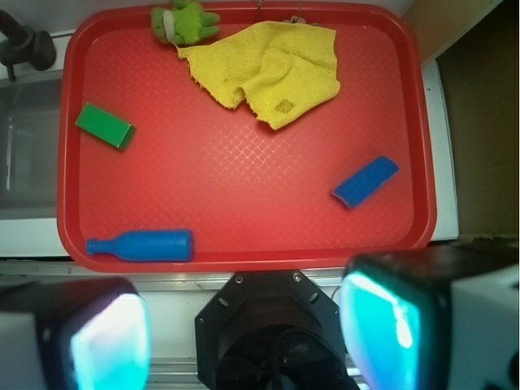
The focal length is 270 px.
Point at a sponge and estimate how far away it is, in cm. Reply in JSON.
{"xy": [366, 181], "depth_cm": 30.0}
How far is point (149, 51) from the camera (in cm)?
31.6
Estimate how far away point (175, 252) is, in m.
0.27
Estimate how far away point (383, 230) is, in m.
0.31
